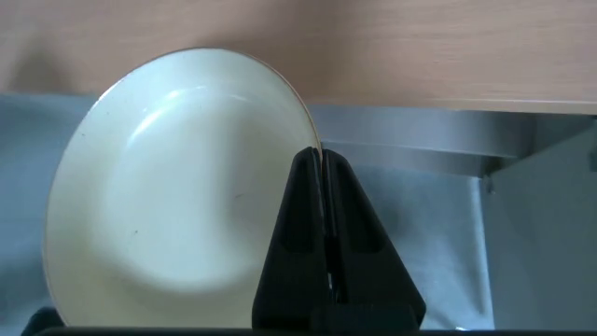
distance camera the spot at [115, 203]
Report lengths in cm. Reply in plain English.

18.0 cm from the camera.

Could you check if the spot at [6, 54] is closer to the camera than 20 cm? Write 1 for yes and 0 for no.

0

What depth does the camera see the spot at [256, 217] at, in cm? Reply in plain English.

Maybe 16.4 cm.

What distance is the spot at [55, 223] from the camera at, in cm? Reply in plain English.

Estimated at 16.0 cm.

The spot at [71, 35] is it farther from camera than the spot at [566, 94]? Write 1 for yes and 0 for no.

1

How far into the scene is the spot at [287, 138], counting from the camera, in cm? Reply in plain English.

Maybe 15.9 cm.

